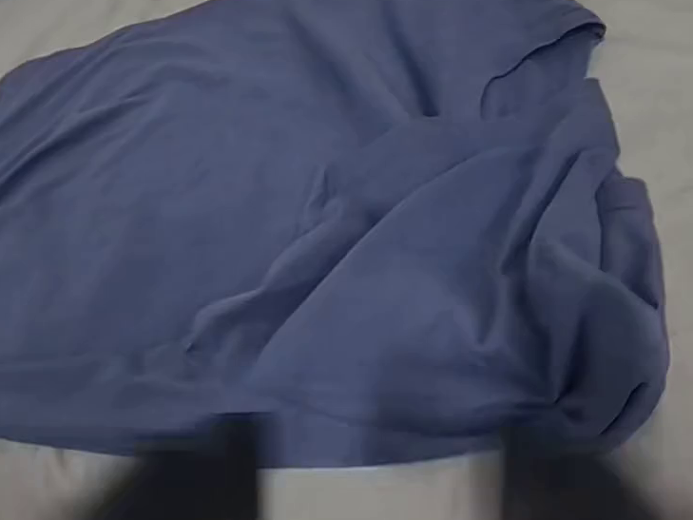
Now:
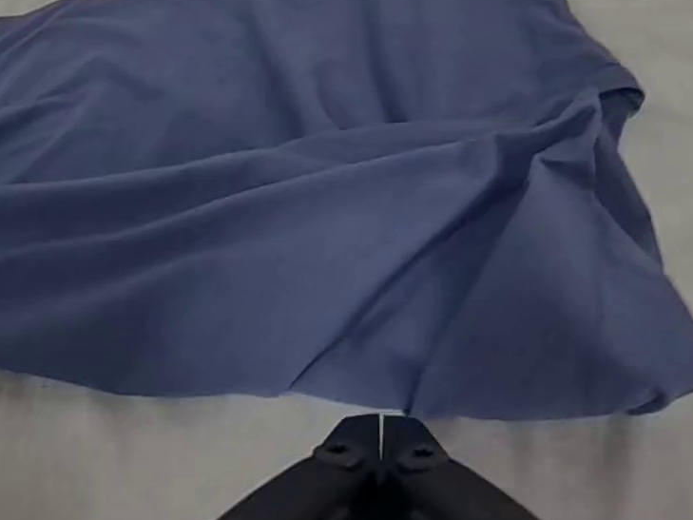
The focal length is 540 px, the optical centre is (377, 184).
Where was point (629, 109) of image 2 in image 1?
[595, 40]
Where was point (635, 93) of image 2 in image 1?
[598, 27]
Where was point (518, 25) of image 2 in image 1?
out of view
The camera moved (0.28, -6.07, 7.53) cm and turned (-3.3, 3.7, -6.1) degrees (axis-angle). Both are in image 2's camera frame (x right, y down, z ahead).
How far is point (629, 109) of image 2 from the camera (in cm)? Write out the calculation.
Match in image 1: (595, 40)
Lens distortion: too large to triangulate
Depth ≈ 26.1 cm
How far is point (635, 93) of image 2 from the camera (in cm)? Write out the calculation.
Match in image 1: (598, 27)
Lens distortion: too large to triangulate
Depth ≈ 26.2 cm
